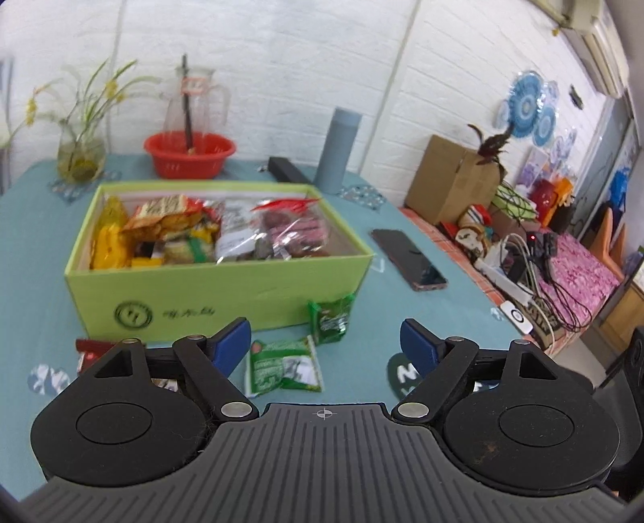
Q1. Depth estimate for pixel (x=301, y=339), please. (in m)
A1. Its depth is about 0.290 metres.

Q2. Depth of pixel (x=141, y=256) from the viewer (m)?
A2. 0.264 metres.

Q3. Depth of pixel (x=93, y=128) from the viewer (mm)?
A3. Estimated at 391 millimetres.

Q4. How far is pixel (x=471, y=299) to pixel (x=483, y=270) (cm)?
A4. Roughly 33.0 centimetres in a straight line.

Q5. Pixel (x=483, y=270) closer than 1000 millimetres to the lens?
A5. Yes

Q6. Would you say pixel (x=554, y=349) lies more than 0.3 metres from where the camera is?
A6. Yes

